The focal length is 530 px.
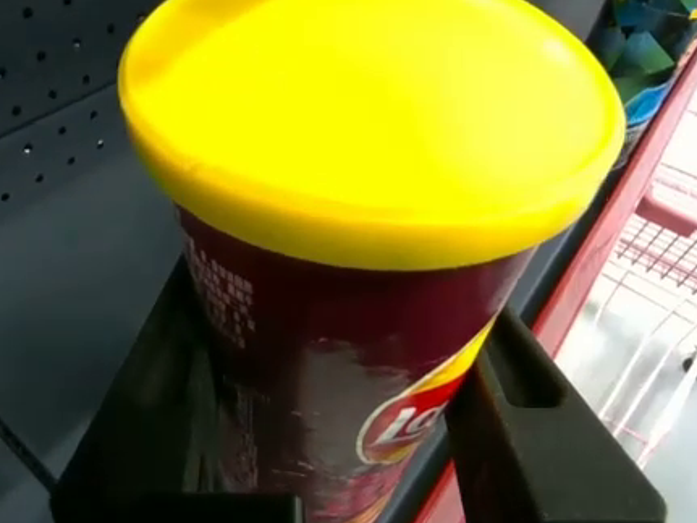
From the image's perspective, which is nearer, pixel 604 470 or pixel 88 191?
pixel 604 470

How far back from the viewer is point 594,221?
1.270 ft

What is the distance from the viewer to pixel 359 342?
0.230 ft

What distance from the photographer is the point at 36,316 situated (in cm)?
27.2

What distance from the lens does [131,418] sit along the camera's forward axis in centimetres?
7.1

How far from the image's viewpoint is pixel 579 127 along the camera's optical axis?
0.220ft

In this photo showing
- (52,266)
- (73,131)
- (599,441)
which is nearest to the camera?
(599,441)

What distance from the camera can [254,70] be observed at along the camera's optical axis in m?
0.069

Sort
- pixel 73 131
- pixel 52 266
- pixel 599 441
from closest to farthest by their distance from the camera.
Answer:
1. pixel 599 441
2. pixel 52 266
3. pixel 73 131

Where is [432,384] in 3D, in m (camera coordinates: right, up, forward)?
(0.013, -0.019, 0.082)

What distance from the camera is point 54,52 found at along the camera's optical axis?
0.303 meters

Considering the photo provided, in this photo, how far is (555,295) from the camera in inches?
13.18

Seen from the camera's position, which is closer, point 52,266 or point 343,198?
point 343,198

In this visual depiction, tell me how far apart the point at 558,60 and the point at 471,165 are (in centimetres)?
2.7

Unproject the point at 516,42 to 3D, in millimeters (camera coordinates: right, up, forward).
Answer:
(23, 31, 78)

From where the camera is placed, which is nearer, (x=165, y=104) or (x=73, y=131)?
(x=165, y=104)

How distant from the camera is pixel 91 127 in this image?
0.347 meters

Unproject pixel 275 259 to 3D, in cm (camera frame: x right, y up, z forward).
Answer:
(-0.9, 0.0, 6.2)

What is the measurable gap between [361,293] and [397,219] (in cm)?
1.2

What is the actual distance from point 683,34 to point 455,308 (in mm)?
376

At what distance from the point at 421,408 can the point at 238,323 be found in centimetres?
3.4

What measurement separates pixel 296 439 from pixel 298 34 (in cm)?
6.4

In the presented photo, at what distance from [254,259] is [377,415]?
35 mm
